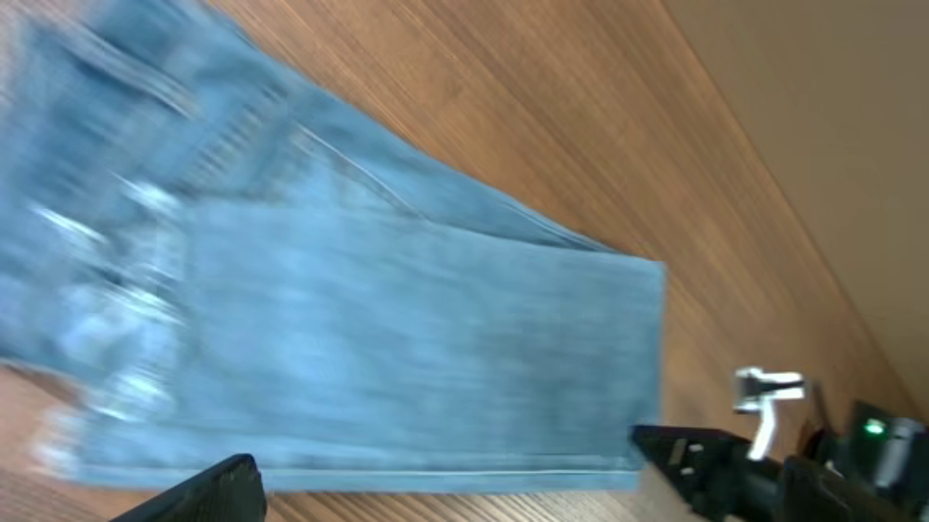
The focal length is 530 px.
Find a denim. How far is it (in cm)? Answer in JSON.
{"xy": [299, 302], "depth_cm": 35.3}
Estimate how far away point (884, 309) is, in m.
0.753
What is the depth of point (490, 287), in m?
0.436
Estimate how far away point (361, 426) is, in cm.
37.2
